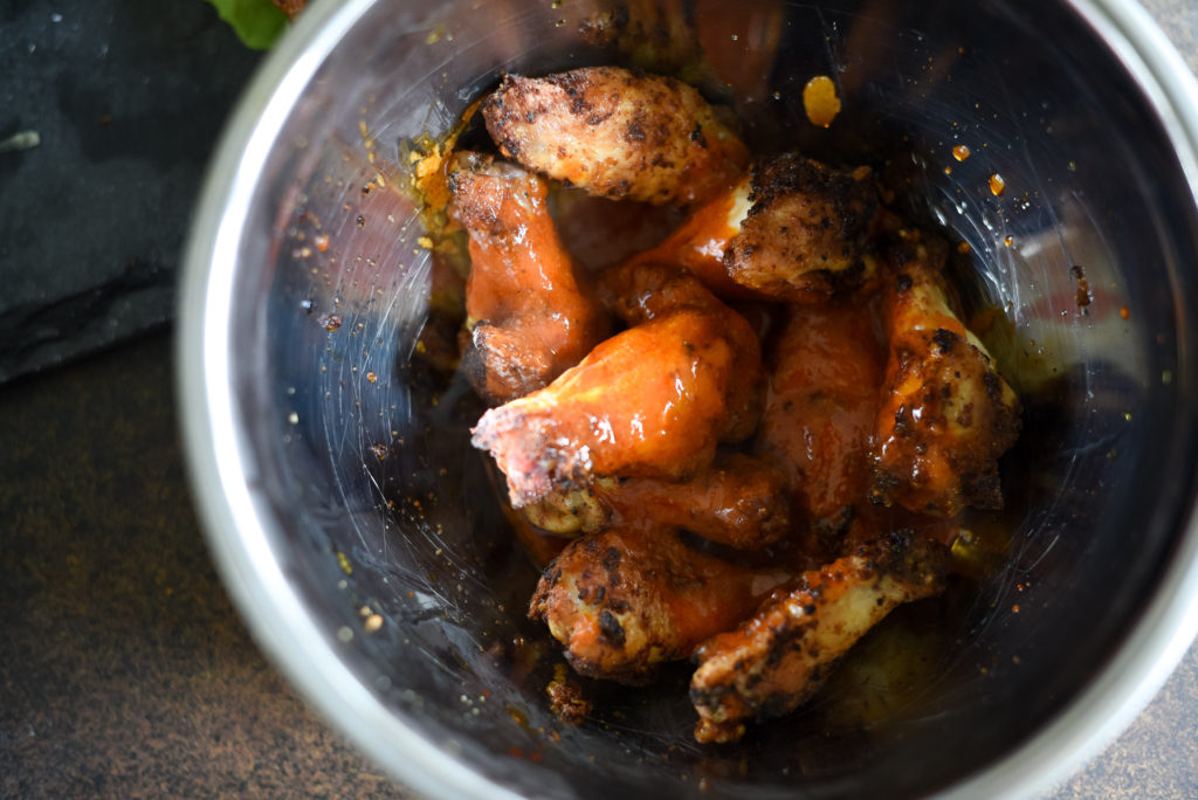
How far are the chicken drumette located at (635, 394) and the chicken wing flat located at (936, 399) from each other, in millimeters? Digits only.
88
Let me check the distance from the point at (157, 276) to the point at (1074, 525). Use millimeters. Digits only.
342
Depth reading at the chicken wing flat located at (936, 399), in millimeters? Digits only.
355
Please tell me the depth of the chicken drumette located at (635, 394) as seen from the camera. Use millimeters. Digits only.
350
